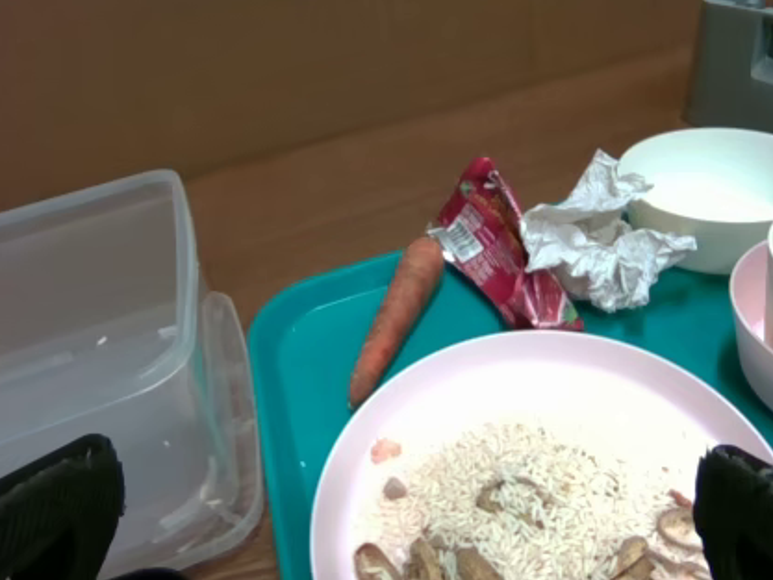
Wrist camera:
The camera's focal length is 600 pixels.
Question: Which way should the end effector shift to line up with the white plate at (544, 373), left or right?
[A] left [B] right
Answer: [B]

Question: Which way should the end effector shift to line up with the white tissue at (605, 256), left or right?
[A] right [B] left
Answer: [A]

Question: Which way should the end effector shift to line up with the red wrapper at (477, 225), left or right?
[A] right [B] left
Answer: [A]

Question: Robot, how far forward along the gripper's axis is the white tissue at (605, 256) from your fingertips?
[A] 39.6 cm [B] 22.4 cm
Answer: [B]

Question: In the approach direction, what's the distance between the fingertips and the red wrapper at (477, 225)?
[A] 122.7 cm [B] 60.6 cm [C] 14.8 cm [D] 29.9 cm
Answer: [D]

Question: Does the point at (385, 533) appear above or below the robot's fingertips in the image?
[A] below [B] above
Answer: [A]

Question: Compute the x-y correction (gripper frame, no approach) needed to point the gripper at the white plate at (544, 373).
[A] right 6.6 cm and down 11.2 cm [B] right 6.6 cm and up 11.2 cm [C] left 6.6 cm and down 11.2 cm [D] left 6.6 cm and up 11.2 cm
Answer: [A]

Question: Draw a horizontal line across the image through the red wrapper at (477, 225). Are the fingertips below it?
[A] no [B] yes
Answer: [B]

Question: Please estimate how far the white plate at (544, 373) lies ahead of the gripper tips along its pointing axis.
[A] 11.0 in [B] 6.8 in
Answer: [B]

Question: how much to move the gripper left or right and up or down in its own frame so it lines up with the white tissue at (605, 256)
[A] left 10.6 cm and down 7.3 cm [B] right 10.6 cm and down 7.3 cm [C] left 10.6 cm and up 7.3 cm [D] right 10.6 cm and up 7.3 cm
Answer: [B]

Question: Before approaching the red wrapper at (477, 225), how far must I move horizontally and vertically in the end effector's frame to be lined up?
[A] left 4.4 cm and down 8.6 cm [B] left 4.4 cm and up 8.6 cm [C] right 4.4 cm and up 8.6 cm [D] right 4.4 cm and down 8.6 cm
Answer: [D]

